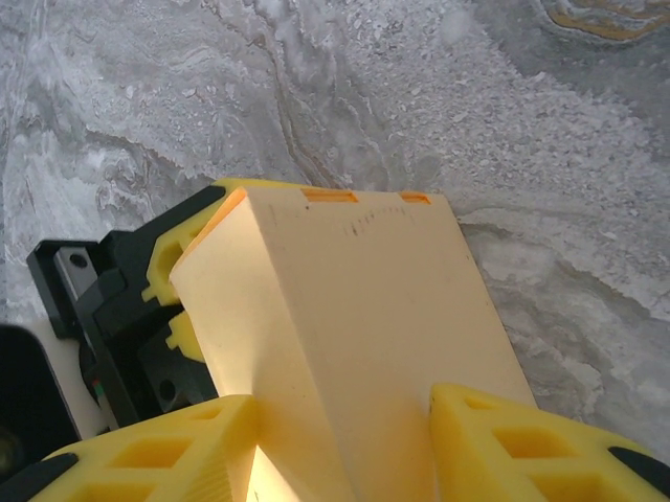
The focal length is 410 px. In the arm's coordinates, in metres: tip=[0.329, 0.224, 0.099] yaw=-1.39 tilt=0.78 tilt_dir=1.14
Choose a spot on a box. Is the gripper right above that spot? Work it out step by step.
Box: at (355, 313)
Going straight down, the gripper lands at: (341, 406)
Gap right in the picture ~ 0.003 m
Gap up in the picture ~ 0.021 m
Picture right, in the arm's axes = (cos(yaw), sin(yaw)) = (cos(-1.39), sin(-1.39)) = (0.180, -0.984)
Picture up, in the arm's axes = (-sin(yaw), cos(yaw)) = (0.984, 0.180)
Move = gap right * picture right + gap up * picture up = 0.003 * (0.180, -0.984) + 0.021 * (0.984, 0.180) = (0.021, 0.001) m
Goal = tip + move = (0.329, 0.224) + (0.021, 0.001) = (0.350, 0.225) m
Length of the move = sqrt(0.021**2 + 0.001**2) = 0.021 m
Lined up (within 0.02 m)? 0.021 >= 0.02, so no
